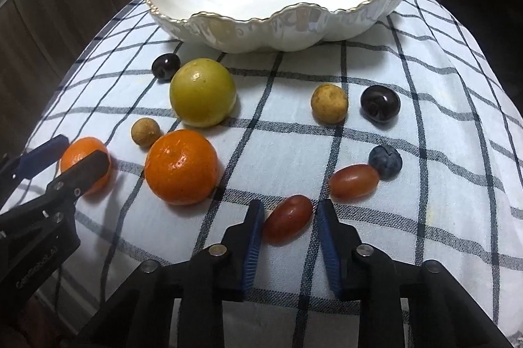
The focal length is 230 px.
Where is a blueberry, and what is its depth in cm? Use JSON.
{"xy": [385, 161], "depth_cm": 12.9}
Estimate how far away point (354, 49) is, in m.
0.203
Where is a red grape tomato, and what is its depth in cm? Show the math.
Location: (287, 218)
Edges: (273, 209), (301, 233)
Span in pixels = √((301 - 273)² + (233 - 209)²) = 37 px
True span ≈ 1.9 cm
Distance from the camera = focal length × true span / span in pixels = 230 × 1.9 / 37 = 11.8 cm
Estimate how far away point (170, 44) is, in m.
0.226
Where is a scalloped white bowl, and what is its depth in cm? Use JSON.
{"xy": [249, 30], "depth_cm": 14.2}
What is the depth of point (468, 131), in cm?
14.2
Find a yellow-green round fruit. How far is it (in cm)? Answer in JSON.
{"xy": [202, 92], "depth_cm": 13.6}
